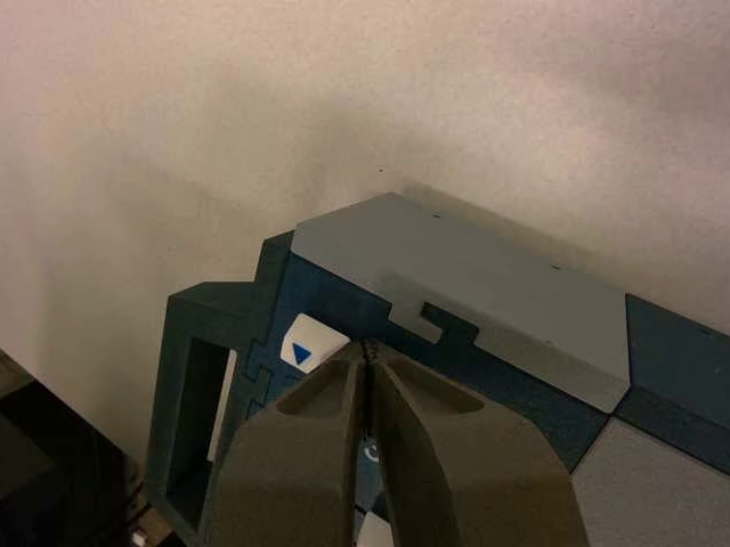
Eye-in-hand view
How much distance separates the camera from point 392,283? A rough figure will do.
Looks like 0.14m.
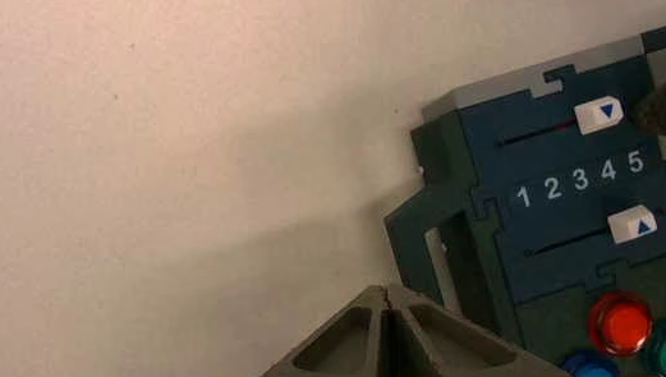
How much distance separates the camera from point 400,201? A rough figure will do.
Looks like 0.35m.
